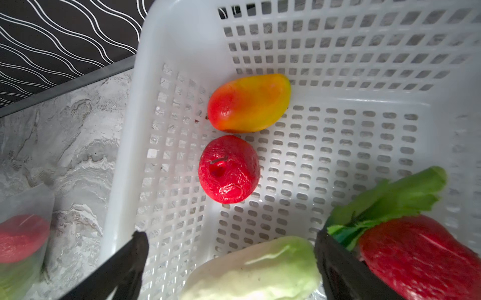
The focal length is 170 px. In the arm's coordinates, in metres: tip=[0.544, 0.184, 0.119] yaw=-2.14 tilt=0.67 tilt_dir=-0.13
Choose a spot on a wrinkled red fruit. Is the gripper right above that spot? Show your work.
Wrinkled red fruit: pixel (228, 169)
Spot straight below the gripper: (258, 205)
Error right in the image: about -0.015 m
Error up in the image: about 0.038 m
Image right, in the arm's axes = (cos(yaw), sin(yaw)) = (cos(-2.14), sin(-2.14)) = (-0.539, -0.842)
Image up, in the arm's axes = (-sin(yaw), cos(yaw)) = (0.842, -0.539)
Move = error right * image right + error up * image up = -0.015 * (-0.539, -0.842) + 0.038 * (0.842, -0.539) = (0.040, -0.008) m
Goal = tip + move = (0.544, 0.184) + (0.040, -0.008) = (0.584, 0.176) m
Length of the move = sqrt(0.040^2 + (-0.008)^2) = 0.041 m
Lined up (within 0.02 m)? 0.041 >= 0.02, so no
